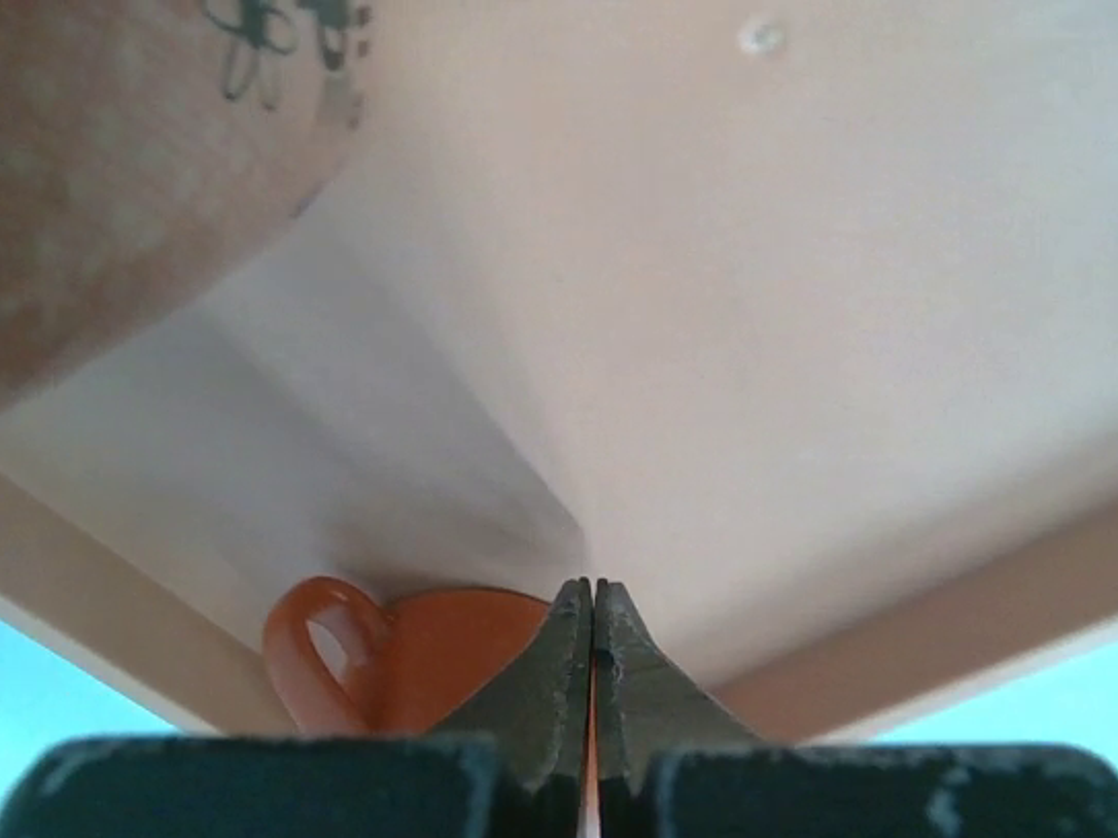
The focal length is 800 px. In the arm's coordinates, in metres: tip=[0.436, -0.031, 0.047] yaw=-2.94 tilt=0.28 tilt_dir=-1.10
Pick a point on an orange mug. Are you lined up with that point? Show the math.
Orange mug: pixel (381, 653)
Where the gripper would land: (593, 547)
Gap right in the picture ≈ -0.041 m
Gap up in the picture ≈ -0.017 m
Picture right, in the arm's axes = (cos(yaw), sin(yaw)) = (cos(-2.94), sin(-2.94)) = (-0.980, -0.200)
Picture up, in the arm's axes = (-sin(yaw), cos(yaw)) = (0.200, -0.980)
Move = gap right * picture right + gap up * picture up = -0.041 * (-0.980, -0.200) + (-0.017) * (0.200, -0.980) = (0.037, 0.025) m
New position = tip + move = (0.436, -0.031) + (0.037, 0.025) = (0.473, -0.006) m
Distance to move = sqrt(0.037^2 + 0.025^2) = 0.045 m
Lined up (within 0.02 m)? 0.045 >= 0.02, so no
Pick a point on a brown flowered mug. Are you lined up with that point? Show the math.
Brown flowered mug: pixel (83, 188)
Where the gripper would land: (593, 547)
Gap right in the picture ≈ -0.033 m
Gap up in the picture ≈ 0.085 m
Picture right, in the arm's axes = (cos(yaw), sin(yaw)) = (cos(-2.94), sin(-2.94)) = (-0.980, -0.200)
Picture up, in the arm's axes = (-sin(yaw), cos(yaw)) = (0.200, -0.980)
Move = gap right * picture right + gap up * picture up = -0.033 * (-0.980, -0.200) + 0.085 * (0.200, -0.980) = (0.049, -0.077) m
New position = tip + move = (0.436, -0.031) + (0.049, -0.077) = (0.485, -0.108) m
Distance to move = sqrt(0.049^2 + (-0.077)^2) = 0.091 m
Lined up (within 0.02 m)? 0.091 >= 0.02, so no
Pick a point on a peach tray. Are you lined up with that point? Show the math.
Peach tray: pixel (867, 307)
Where the gripper would land: (593, 547)
Gap right in the picture ≈ 0.044 m
Gap up in the picture ≈ 0.052 m
Picture right, in the arm's axes = (cos(yaw), sin(yaw)) = (cos(-2.94), sin(-2.94)) = (-0.980, -0.200)
Picture up, in the arm's axes = (-sin(yaw), cos(yaw)) = (0.200, -0.980)
Move = gap right * picture right + gap up * picture up = 0.044 * (-0.980, -0.200) + 0.052 * (0.200, -0.980) = (-0.033, -0.060) m
New position = tip + move = (0.436, -0.031) + (-0.033, -0.060) = (0.403, -0.091) m
Distance to move = sqrt((-0.033)^2 + (-0.060)^2) = 0.068 m
Lined up (within 0.02 m)? 0.068 >= 0.02, so no
